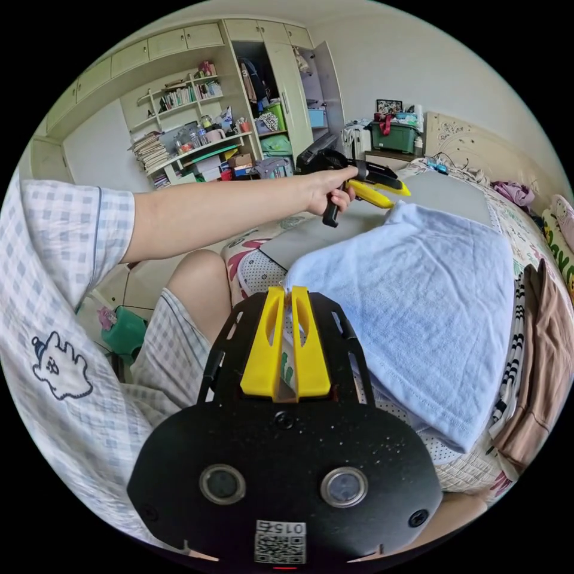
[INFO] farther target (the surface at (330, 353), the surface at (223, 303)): the surface at (223, 303)
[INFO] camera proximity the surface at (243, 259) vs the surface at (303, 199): the surface at (303, 199)
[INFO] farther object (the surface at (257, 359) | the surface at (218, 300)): the surface at (218, 300)
